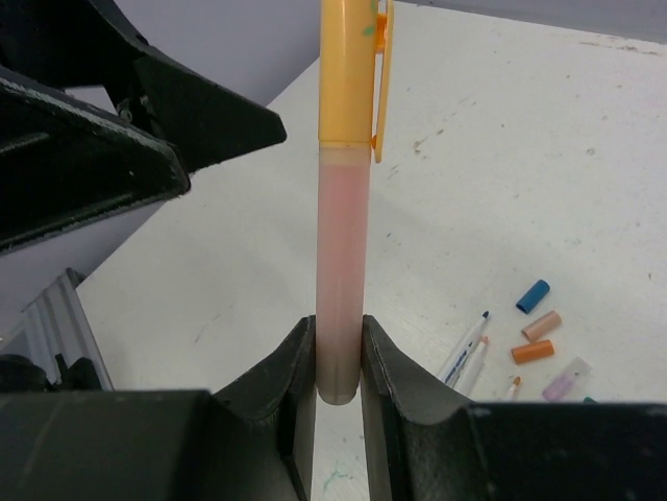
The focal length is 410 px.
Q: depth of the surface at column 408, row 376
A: 90 millimeters
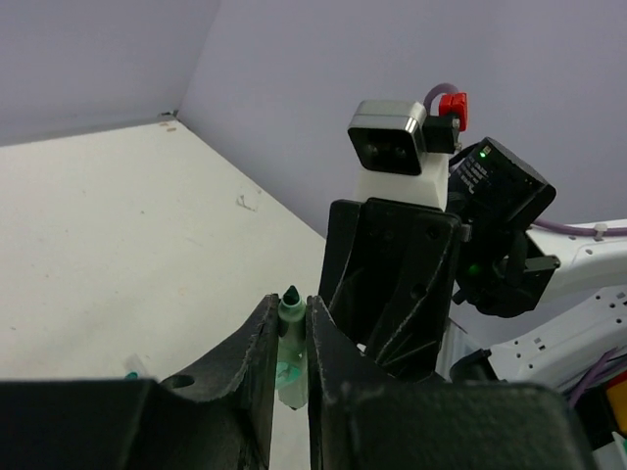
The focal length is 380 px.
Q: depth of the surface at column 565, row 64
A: 602 millimeters
